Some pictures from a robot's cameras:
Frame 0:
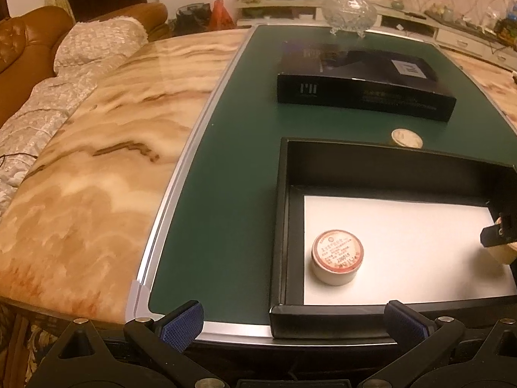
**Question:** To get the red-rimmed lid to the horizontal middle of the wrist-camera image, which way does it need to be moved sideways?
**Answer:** left

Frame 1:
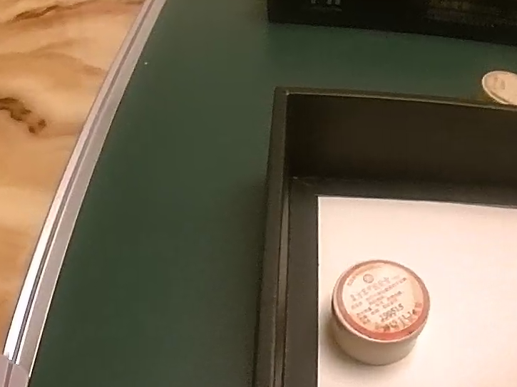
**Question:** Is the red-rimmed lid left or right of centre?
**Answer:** right

